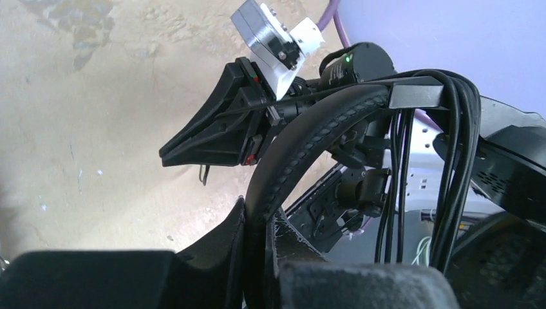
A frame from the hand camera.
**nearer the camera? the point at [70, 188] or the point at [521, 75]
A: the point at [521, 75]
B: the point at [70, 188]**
B

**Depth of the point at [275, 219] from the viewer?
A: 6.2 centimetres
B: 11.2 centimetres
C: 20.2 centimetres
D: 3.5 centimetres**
B

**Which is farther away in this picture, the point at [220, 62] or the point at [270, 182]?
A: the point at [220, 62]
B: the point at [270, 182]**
A

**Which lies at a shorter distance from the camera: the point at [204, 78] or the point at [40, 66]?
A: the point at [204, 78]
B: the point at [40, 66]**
B

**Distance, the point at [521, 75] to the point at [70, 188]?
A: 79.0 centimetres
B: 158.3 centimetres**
A

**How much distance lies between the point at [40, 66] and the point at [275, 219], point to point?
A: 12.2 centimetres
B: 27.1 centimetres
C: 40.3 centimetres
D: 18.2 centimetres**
C

